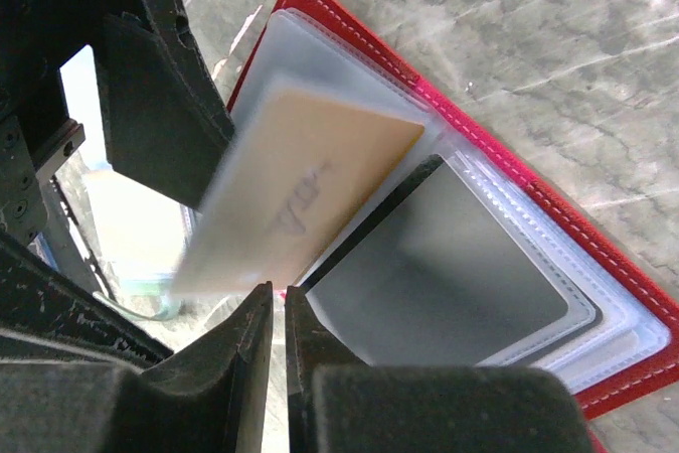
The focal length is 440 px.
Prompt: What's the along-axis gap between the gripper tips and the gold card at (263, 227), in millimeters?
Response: Still 12 mm.

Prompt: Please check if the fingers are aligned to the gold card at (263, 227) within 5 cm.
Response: yes

